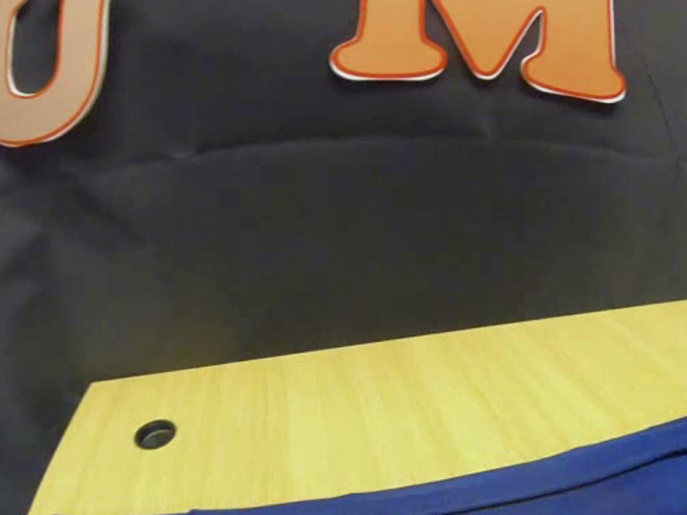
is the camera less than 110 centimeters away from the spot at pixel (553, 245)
Yep.
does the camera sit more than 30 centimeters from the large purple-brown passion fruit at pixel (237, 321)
No large purple-brown passion fruit in this image.
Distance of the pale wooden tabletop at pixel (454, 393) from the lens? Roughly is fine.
51 centimeters.
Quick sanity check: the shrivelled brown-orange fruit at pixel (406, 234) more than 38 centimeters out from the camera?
Not in the image.
